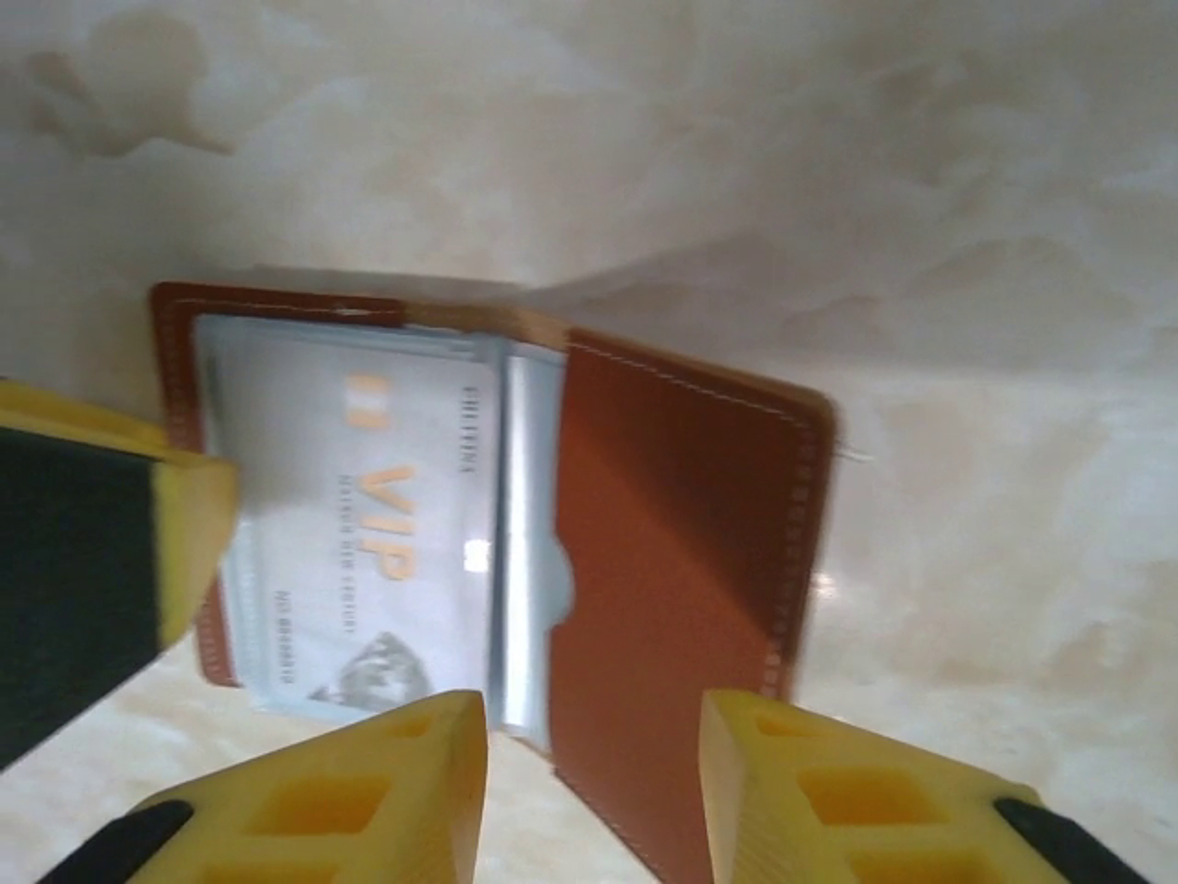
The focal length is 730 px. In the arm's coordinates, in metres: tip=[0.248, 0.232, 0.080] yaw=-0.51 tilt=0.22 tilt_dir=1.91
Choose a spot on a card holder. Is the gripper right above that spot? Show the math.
Card holder: at (681, 553)
Where the gripper would land: (636, 542)
Offset right in the image: about 0.009 m
Offset up in the image: about -0.001 m
Image right, in the arm's axes = (cos(yaw), sin(yaw)) = (cos(-0.51), sin(-0.51)) = (0.873, -0.488)
Image up, in the arm's axes = (-sin(yaw), cos(yaw)) = (0.488, 0.873)
Move = offset right * image right + offset up * image up = 0.009 * (0.873, -0.488) + (-0.001) * (0.488, 0.873) = (0.007, -0.005) m
Goal = tip + move = (0.248, 0.232) + (0.007, -0.005) = (0.255, 0.227) m
Distance to move = sqrt(0.007^2 + (-0.005)^2) = 0.009 m
Lined up (within 0.02 m)? 0.009 < 0.02, so yes
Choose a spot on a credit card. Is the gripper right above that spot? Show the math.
Credit card: at (369, 535)
Where the gripper would land: (636, 542)
Offset right in the image: about -0.058 m
Offset up in the image: about -0.003 m
Image right, in the arm's axes = (cos(yaw), sin(yaw)) = (cos(-0.51), sin(-0.51)) = (0.873, -0.488)
Image up, in the arm's axes = (-sin(yaw), cos(yaw)) = (0.488, 0.873)
Move = offset right * image right + offset up * image up = -0.058 * (0.873, -0.488) + (-0.003) * (0.488, 0.873) = (-0.052, 0.026) m
Goal = tip + move = (0.248, 0.232) + (-0.052, 0.026) = (0.196, 0.258) m
Distance to move = sqrt((-0.052)^2 + 0.026^2) = 0.058 m
Lined up (within 0.02 m)? 0.058 >= 0.02, so no
